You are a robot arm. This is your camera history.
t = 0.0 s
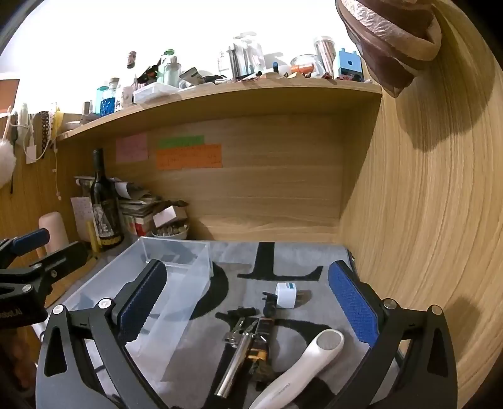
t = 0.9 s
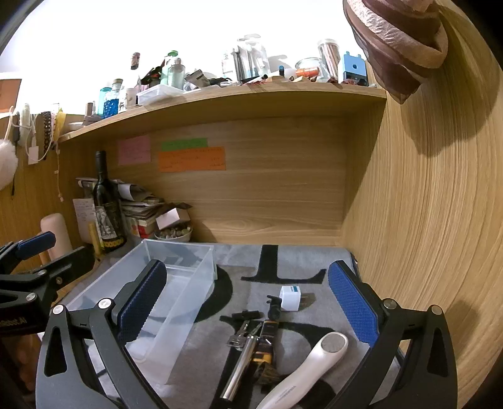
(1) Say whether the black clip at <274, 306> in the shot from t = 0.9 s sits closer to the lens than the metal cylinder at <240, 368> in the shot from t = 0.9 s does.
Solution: No.
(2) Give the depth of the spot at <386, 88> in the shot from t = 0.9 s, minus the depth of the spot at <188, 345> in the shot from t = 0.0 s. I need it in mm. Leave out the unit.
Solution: -78
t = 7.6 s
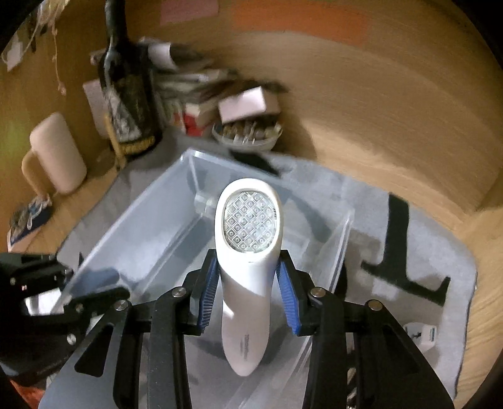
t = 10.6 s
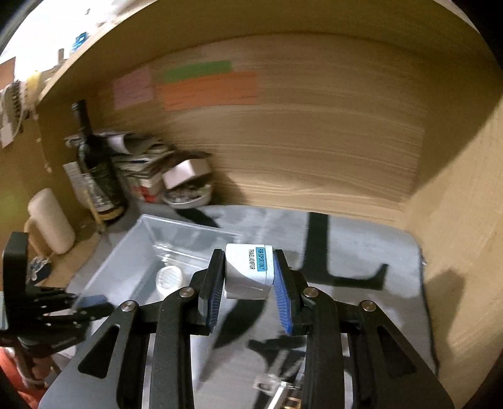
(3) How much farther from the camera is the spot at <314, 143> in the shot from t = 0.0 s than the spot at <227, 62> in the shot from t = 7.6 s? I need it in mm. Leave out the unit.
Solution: 173
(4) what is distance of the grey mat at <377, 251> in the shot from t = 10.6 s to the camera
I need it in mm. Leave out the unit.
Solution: 257
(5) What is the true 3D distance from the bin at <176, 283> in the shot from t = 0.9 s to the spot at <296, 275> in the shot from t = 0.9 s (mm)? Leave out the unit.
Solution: 241
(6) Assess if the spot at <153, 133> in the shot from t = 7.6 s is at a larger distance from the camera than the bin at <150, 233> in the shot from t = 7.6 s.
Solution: Yes.
